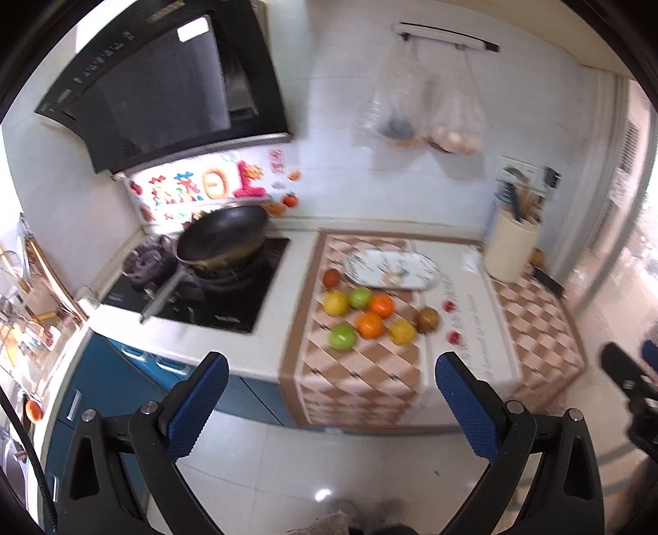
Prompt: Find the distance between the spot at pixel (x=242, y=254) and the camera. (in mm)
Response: 616 mm, roughly.

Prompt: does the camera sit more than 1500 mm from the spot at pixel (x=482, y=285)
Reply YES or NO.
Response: NO

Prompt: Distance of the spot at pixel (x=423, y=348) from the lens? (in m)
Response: Somewhere near 0.539 m.

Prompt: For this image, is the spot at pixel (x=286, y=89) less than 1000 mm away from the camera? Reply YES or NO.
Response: YES

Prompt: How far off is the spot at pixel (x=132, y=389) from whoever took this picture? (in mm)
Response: 827 mm, roughly.

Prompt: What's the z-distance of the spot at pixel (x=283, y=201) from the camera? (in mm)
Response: 857 mm, roughly.

